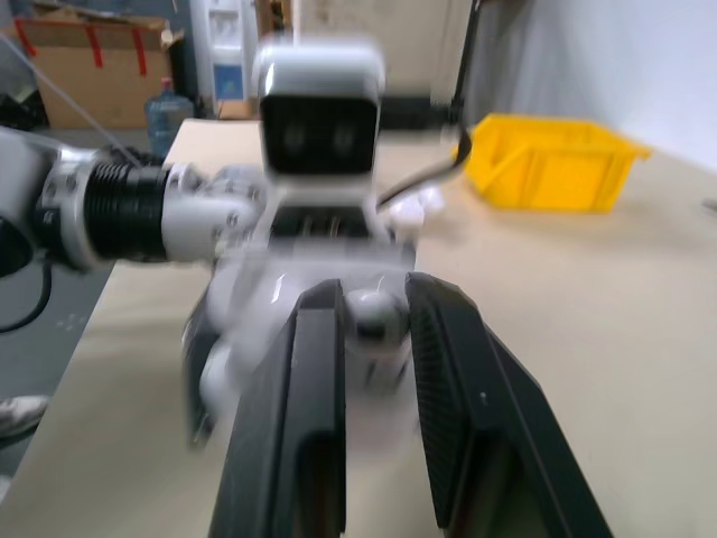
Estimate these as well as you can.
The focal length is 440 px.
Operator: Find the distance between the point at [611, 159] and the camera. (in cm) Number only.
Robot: 48.2
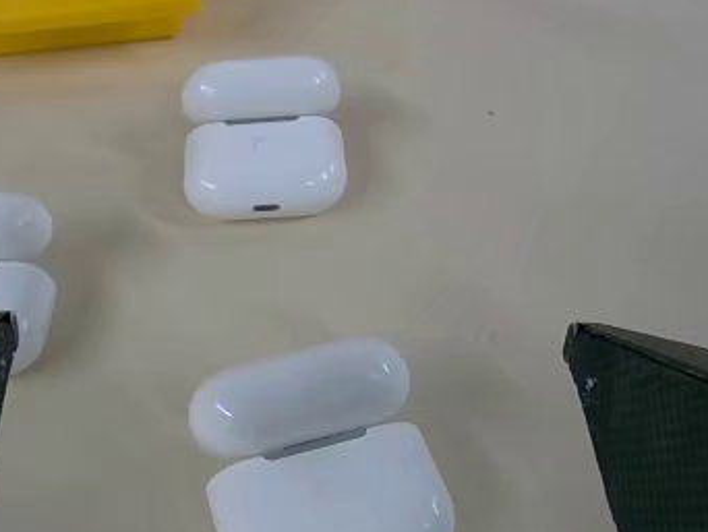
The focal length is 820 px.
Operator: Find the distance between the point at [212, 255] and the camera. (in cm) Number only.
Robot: 25.2
